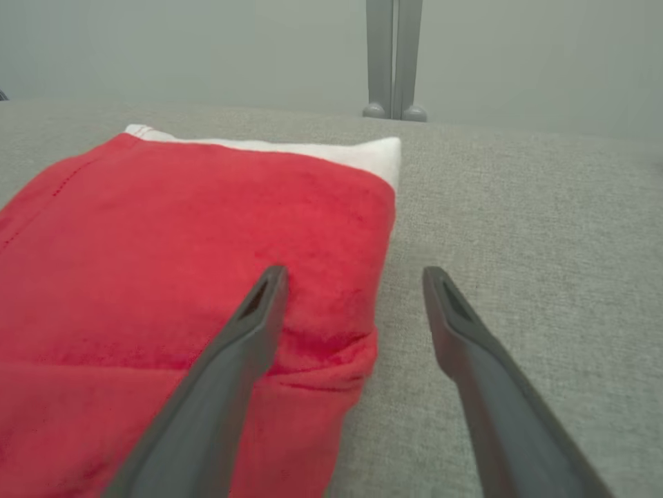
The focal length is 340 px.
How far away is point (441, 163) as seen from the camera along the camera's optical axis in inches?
9.08

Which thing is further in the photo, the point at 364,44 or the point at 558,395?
the point at 364,44

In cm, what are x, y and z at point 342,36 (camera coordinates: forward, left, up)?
(51.4, -1.7, 32.3)

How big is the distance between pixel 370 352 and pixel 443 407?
0.124 ft

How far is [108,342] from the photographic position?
10.1cm

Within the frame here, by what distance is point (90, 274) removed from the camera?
11.4 centimetres

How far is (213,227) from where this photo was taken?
0.119m

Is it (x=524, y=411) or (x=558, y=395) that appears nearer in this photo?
(x=524, y=411)

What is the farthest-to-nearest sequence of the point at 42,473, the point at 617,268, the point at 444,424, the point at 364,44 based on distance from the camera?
the point at 364,44
the point at 617,268
the point at 444,424
the point at 42,473

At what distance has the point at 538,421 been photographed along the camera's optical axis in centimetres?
5.9

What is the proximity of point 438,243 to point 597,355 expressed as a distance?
0.265 feet

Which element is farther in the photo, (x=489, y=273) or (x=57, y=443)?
(x=489, y=273)

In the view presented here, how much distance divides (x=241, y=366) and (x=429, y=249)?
0.122 m

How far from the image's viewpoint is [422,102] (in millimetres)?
549

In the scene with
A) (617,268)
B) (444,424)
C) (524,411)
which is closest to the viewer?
(524,411)

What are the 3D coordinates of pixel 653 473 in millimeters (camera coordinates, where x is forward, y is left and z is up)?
(103, -105, -73)

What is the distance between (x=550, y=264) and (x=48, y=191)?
228 millimetres

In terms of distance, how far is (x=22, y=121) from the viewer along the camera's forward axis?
0.340 m

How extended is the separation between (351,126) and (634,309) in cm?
22.0

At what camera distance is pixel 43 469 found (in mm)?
87

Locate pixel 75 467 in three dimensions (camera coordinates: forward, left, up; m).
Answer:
(0.087, 0.066, -0.057)

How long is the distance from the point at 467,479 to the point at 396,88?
0.556 m

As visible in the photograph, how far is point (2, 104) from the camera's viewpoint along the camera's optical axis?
38.9 cm
